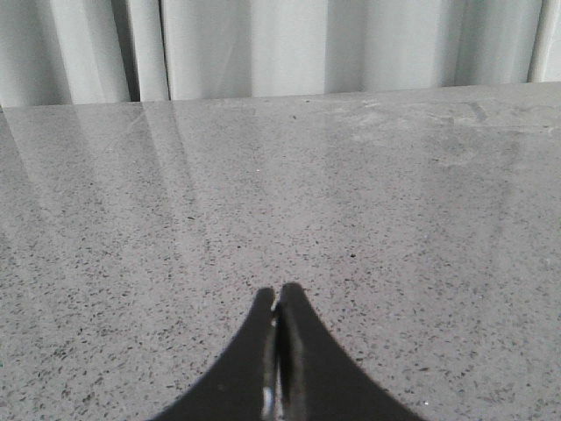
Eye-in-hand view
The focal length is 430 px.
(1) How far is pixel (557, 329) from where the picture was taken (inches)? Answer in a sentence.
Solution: Pixel (557, 329) sits 8.3 in from the camera.
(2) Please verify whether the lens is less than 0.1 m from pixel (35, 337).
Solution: nope
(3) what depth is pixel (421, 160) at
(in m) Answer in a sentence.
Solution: From where the picture was taken, pixel (421, 160) is about 0.401 m away.
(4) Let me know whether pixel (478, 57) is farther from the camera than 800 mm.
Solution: nope
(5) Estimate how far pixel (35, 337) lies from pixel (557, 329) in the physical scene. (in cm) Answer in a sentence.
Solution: Between pixel (557, 329) and pixel (35, 337), the distance is 25.9 cm.
